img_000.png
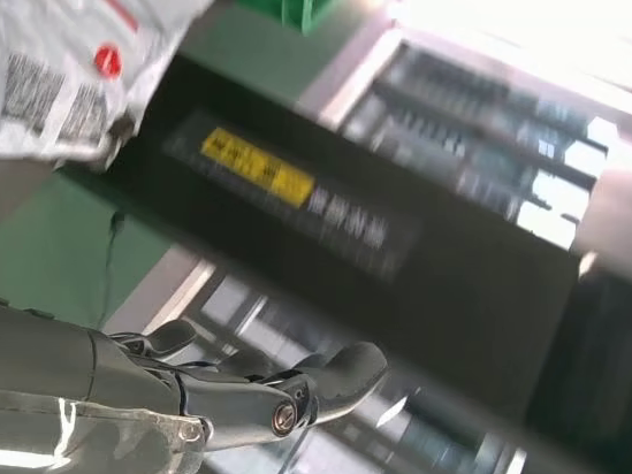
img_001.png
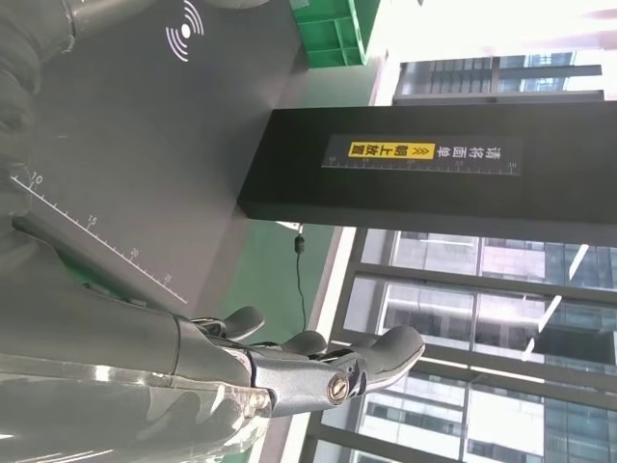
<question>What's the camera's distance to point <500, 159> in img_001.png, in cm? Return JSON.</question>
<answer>{"value_cm": 43.7}</answer>
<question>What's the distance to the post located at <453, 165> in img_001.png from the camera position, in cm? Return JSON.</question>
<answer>{"value_cm": 45.0}</answer>
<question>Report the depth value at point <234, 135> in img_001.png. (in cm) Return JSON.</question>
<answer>{"value_cm": 49.1}</answer>
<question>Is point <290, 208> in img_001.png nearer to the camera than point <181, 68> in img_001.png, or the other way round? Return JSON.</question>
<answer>{"value": "point <181, 68> in img_001.png"}</answer>
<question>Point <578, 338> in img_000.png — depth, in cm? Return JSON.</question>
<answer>{"value_cm": 38.1}</answer>
